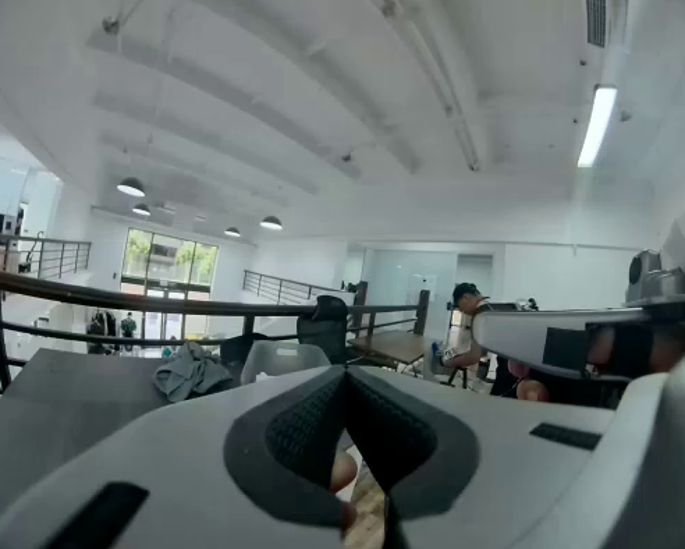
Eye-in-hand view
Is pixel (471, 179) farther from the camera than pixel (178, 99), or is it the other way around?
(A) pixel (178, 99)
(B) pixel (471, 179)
B
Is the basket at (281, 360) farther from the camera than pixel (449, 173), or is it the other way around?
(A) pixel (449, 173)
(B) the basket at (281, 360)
A
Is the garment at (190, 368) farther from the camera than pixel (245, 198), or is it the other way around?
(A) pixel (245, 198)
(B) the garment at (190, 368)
A
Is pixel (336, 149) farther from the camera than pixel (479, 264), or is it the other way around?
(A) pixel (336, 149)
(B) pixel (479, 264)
B
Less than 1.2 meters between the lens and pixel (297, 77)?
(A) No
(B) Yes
A
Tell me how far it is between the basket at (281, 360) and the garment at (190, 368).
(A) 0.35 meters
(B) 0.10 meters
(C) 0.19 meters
A
